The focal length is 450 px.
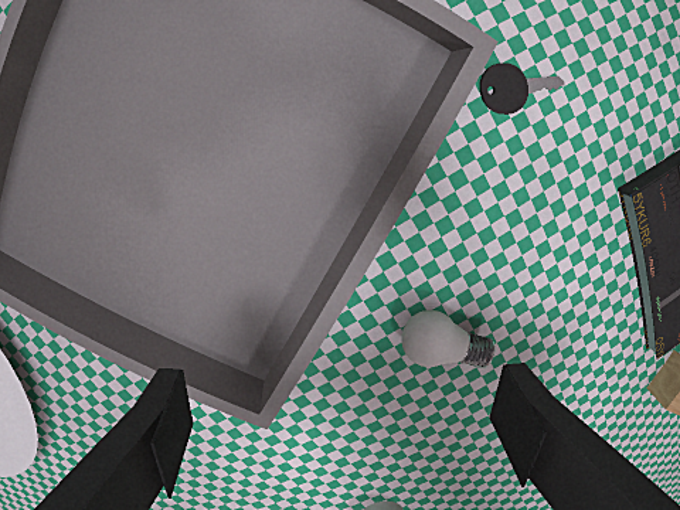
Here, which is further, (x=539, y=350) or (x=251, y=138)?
(x=539, y=350)

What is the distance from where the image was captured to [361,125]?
0.637 ft

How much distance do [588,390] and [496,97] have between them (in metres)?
0.21

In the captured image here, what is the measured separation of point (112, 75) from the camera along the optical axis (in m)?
0.18

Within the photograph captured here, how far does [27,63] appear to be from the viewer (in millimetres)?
161

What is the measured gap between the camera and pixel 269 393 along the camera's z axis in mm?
214

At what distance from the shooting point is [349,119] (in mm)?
193

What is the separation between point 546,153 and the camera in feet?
0.68

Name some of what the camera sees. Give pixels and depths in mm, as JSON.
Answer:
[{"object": "bulb", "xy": [444, 342], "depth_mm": 209}, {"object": "tray", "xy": [204, 173], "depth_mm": 197}, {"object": "key", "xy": [512, 87], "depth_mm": 191}]

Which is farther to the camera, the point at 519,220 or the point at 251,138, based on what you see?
the point at 519,220

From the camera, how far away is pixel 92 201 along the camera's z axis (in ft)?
0.65

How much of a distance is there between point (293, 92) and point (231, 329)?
0.404 feet

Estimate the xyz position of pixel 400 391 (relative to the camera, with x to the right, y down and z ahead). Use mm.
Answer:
(36, 80, 253)

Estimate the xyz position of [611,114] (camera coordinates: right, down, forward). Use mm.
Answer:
(144, -74, 200)

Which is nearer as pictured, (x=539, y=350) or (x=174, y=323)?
(x=174, y=323)

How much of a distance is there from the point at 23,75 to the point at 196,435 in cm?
23.0

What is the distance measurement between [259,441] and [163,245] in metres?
0.14

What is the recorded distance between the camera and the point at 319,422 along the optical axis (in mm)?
258
